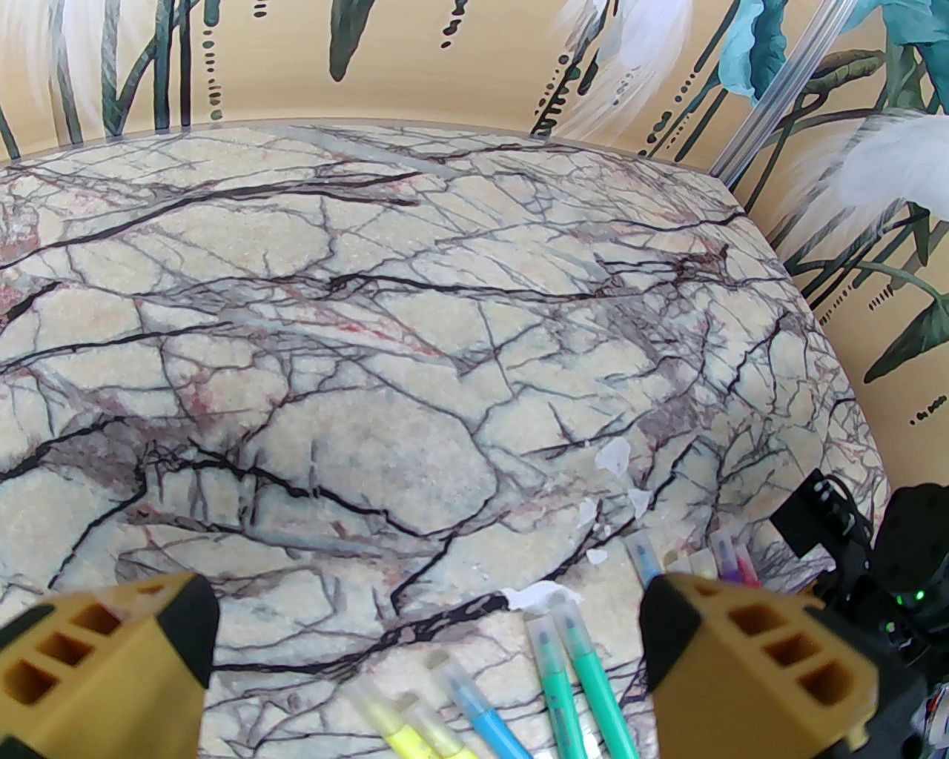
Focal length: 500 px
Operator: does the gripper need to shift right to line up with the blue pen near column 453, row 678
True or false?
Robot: True
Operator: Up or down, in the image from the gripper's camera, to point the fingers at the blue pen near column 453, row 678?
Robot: down
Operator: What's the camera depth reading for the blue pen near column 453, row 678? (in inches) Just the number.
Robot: 8.6
